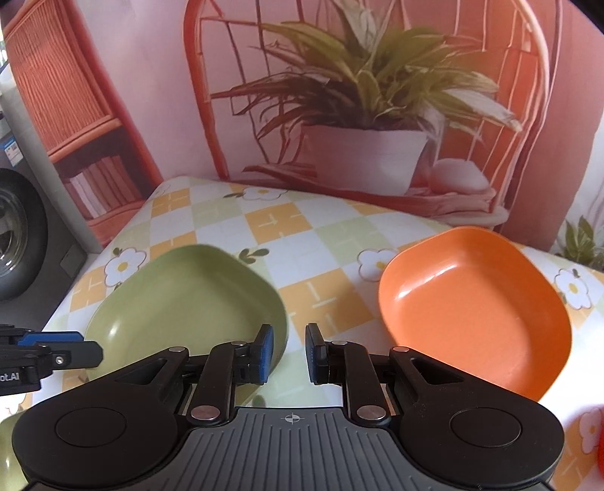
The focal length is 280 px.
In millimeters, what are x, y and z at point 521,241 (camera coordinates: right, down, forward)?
(364, -35, 331)

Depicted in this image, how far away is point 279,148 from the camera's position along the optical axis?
331 mm

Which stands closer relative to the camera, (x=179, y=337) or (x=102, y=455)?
(x=102, y=455)

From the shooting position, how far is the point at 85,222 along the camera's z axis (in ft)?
1.540

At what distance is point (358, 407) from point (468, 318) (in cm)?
17.4

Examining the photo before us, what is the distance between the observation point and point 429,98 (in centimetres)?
22.9

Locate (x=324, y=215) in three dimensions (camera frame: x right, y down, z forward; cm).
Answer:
(3.6, -5.0, 28.9)

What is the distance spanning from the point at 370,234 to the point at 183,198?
0.243 meters

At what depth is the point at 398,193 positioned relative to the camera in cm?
32.4

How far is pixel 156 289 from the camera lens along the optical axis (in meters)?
0.201

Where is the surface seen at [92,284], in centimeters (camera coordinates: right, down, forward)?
(-22.5, 2.3, 26.3)

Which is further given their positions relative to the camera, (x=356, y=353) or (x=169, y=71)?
(x=169, y=71)

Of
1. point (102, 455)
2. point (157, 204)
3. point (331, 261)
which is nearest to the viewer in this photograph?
point (102, 455)

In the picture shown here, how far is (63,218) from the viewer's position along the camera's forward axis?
3.143 feet

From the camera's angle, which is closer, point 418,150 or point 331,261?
point 331,261

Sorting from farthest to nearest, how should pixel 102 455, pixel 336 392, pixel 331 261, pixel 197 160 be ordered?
pixel 197 160, pixel 331 261, pixel 336 392, pixel 102 455

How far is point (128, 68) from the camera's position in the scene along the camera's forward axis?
0.255m

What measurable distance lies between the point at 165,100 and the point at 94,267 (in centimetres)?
23.0

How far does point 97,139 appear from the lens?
34.8cm

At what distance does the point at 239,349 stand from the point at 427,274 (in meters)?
0.169

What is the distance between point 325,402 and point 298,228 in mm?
168

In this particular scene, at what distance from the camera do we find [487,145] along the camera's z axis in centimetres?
24.9

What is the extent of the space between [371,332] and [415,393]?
135 mm
